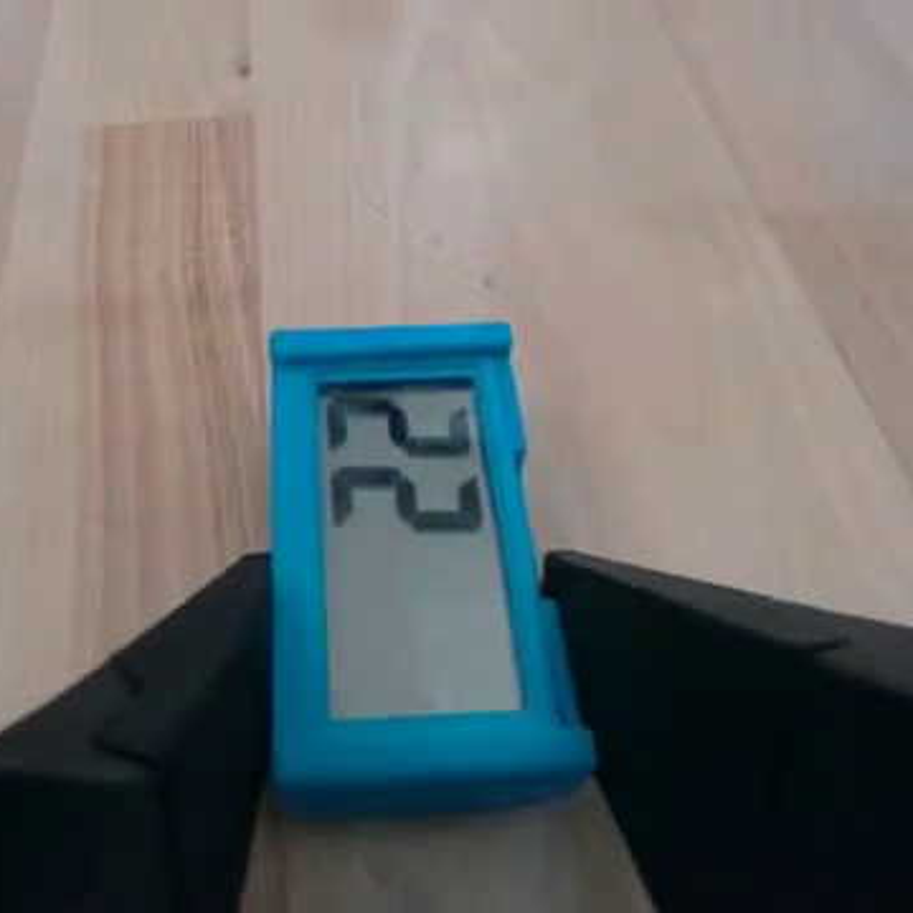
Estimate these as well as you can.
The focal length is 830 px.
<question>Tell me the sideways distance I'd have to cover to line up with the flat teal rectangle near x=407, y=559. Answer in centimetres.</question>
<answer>Left 0.3 cm</answer>
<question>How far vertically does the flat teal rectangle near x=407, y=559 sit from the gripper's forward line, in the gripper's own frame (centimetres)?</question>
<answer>Up 0.8 cm</answer>
